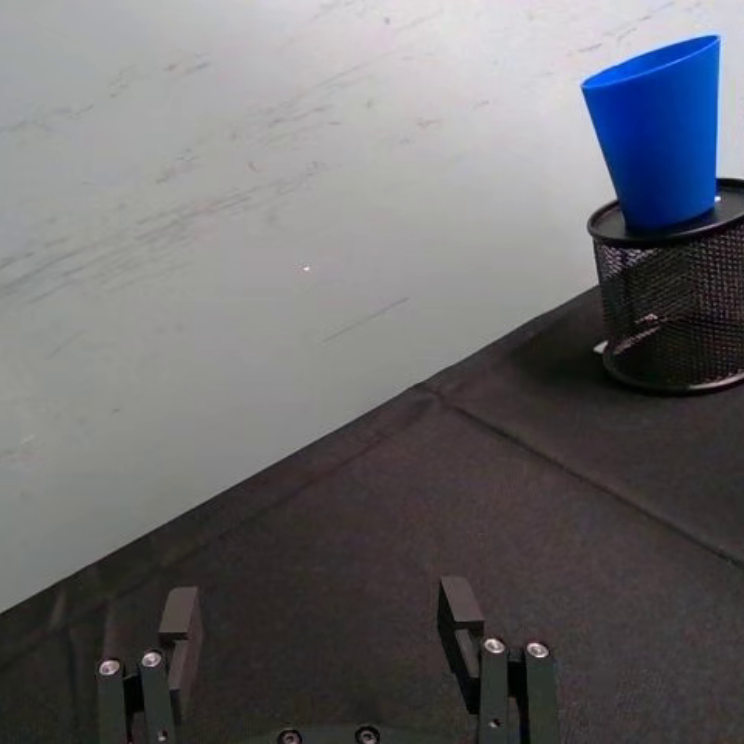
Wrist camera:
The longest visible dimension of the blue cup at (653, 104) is 9.3 centimetres.
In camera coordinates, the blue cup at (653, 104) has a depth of 29.4 centimetres.
